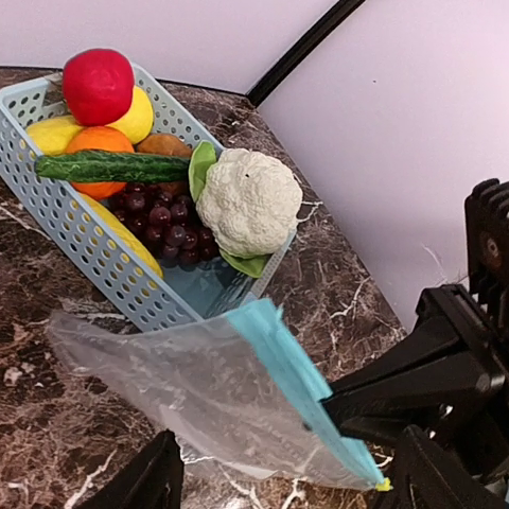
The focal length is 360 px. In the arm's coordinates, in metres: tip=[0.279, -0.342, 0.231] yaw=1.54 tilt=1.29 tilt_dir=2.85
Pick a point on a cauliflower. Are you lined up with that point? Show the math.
Cauliflower: pixel (249, 202)
Where the gripper would land if lowered vertically: (97, 483)
Error right in the picture ≈ 0.042 m
Error up in the picture ≈ 0.243 m
Picture right, in the arm's axes = (cos(yaw), sin(yaw)) = (cos(1.54), sin(1.54)) = (0.031, 1.000)
Picture up, in the arm's axes = (-sin(yaw), cos(yaw)) = (-1.000, 0.031)
Move = error right × picture right + error up × picture up = 0.042 × (0.031, 1.000) + 0.243 × (-1.000, 0.031) = (-0.242, 0.050) m
Target = tip + move = (0.279, -0.342) + (-0.242, 0.050) = (0.037, -0.292) m
Length of the move = √((-0.242)² + 0.050²) = 0.247 m
Lined up (within 0.02 m)? 0.247 ≥ 0.02, so no
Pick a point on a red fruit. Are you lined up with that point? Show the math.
Red fruit: pixel (98, 80)
Where the gripper would land if lowered vertically: (97, 483)
Error right in the picture ≈ -0.137 m
Error up in the picture ≈ 0.271 m
Picture right, in the arm's axes = (cos(yaw), sin(yaw)) = (cos(1.54), sin(1.54)) = (0.031, 1.000)
Picture up, in the arm's axes = (-sin(yaw), cos(yaw)) = (-1.000, 0.031)
Move = error right × picture right + error up × picture up = -0.137 × (0.031, 1.000) + 0.271 × (-1.000, 0.031) = (-0.275, -0.129) m
Target = tip + move = (0.279, -0.342) + (-0.275, -0.129) = (0.004, -0.471) m
Length of the move = √((-0.275)² + (-0.129)²) = 0.304 m
Lined up (within 0.02 m)? 0.304 ≥ 0.02, so no
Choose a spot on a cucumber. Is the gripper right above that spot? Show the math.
Cucumber: pixel (86, 167)
Where the gripper would land if lowered vertically: (97, 483)
Error right in the picture ≈ -0.098 m
Error up in the picture ≈ 0.189 m
Picture right, in the arm's axes = (cos(yaw), sin(yaw)) = (cos(1.54), sin(1.54)) = (0.031, 1.000)
Picture up, in the arm's axes = (-sin(yaw), cos(yaw)) = (-1.000, 0.031)
Move = error right × picture right + error up × picture up = -0.098 × (0.031, 1.000) + 0.189 × (-1.000, 0.031) = (-0.192, -0.092) m
Target = tip + move = (0.279, -0.342) + (-0.192, -0.092) = (0.087, -0.434) m
Length of the move = √((-0.192)² + (-0.092)²) = 0.213 m
Lined up (within 0.02 m)? 0.213 ≥ 0.02, so no
